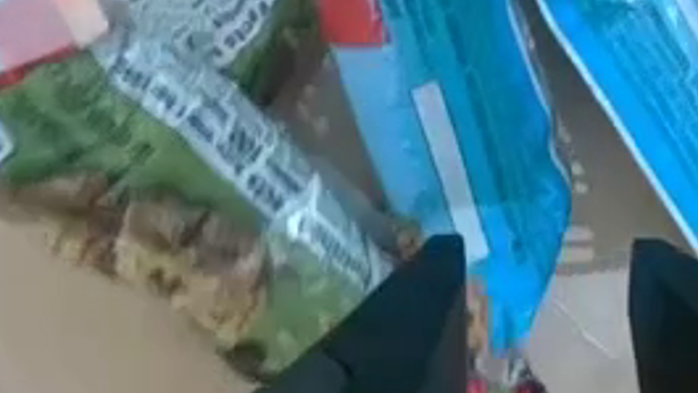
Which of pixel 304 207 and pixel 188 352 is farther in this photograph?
pixel 188 352

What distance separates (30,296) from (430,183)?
96 mm

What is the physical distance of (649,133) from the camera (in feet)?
0.53

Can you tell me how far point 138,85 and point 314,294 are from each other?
4.7 centimetres

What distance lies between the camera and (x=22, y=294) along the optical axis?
0.647ft

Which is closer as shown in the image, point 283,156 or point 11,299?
point 283,156

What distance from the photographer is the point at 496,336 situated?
0.532ft

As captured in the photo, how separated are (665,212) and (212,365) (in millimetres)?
106

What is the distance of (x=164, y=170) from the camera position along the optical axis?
0.478ft

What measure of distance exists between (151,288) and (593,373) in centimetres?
10.2

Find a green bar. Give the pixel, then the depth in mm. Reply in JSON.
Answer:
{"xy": [138, 135], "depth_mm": 144}

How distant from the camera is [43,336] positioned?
198 mm

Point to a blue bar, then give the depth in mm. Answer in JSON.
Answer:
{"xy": [425, 80], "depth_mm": 148}

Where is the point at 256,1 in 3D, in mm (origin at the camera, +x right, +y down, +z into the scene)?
(-16, -35, 154)

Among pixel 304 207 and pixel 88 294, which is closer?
pixel 304 207

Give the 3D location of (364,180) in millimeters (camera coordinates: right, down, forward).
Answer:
(4, -3, 162)

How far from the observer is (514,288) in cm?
16.2

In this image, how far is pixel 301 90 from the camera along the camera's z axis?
16.6cm

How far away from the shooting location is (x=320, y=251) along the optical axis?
154mm
